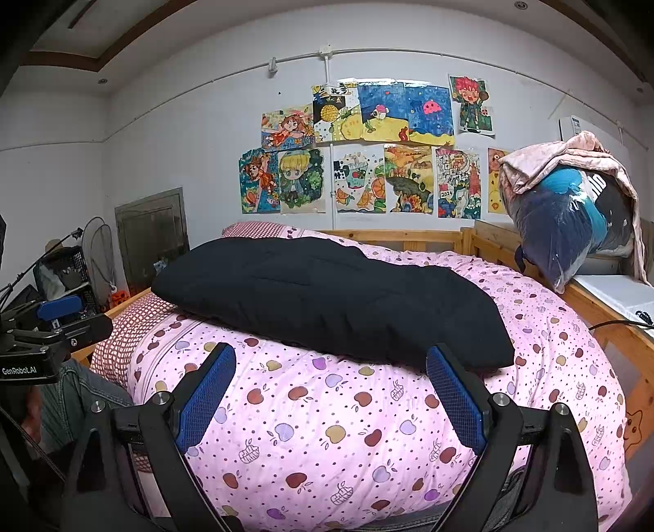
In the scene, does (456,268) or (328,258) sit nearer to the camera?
(328,258)

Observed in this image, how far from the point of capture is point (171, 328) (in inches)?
11.90

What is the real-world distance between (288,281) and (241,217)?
48.79 inches

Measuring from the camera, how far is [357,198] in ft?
4.055

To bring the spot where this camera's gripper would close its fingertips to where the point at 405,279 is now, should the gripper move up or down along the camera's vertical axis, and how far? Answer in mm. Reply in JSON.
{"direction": "up", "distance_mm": 31}

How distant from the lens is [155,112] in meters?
1.220

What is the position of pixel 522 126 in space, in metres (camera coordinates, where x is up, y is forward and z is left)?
(0.828, 0.897, -1.063)

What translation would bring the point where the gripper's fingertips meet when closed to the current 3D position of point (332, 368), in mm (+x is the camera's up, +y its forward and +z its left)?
(-70, 149, -2)

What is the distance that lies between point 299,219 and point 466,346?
1187 millimetres

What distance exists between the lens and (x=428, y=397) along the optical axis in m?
0.249

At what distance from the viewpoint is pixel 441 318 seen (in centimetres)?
27.2

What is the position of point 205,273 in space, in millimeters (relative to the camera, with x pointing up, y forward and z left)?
(3, 324, 174)

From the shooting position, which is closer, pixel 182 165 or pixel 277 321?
pixel 277 321

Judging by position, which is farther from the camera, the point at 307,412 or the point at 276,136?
the point at 276,136

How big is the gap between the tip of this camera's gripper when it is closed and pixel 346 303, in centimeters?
14.9

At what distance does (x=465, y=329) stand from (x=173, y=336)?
0.374 m

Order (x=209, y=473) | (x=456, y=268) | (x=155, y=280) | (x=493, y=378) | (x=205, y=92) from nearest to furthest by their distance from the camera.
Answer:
(x=209, y=473) < (x=493, y=378) < (x=155, y=280) < (x=456, y=268) < (x=205, y=92)

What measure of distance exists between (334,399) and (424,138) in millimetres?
1252

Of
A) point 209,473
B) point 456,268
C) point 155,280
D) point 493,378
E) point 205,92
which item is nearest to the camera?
point 209,473

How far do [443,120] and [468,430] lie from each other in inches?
54.05

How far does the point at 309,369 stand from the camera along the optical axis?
270 mm

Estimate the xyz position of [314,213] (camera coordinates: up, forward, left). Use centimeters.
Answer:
(33.1, 130.1, 8.2)

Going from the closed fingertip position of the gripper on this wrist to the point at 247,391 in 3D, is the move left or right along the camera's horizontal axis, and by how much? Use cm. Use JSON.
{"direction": "left", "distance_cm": 8.7}

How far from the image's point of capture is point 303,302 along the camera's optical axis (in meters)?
0.284

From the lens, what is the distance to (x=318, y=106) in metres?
1.101

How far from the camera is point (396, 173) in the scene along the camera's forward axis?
1.157 m

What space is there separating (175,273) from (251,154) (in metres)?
1.161
